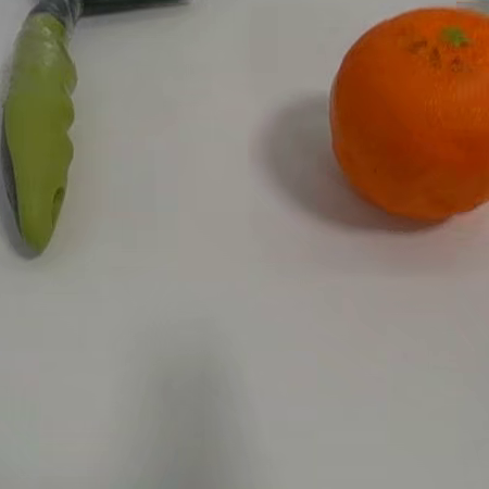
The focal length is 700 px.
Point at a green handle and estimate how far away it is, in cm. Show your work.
Pixel: (40, 113)
Opposite edges: (4, 130), (67, 132)
Apparent size = sqrt((67 - 4)**2 + (132 - 130)**2) = 63 px
Actual size ~ 2.5 cm
Depth = focal length * actual size / apparent size = 700 * 2.5 / 63 = 27.8 cm
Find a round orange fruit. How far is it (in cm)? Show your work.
Pixel: (436, 84)
Opposite edges: (435, 9), (435, 221)
Apparent size = 221 - 9 = 212 px
Actual size ~ 7.5 cm
Depth = focal length * actual size / apparent size = 700 * 7.5 / 212 = 24.8 cm
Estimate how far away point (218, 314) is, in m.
0.255
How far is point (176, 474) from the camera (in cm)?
21.7
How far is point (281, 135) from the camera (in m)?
0.313
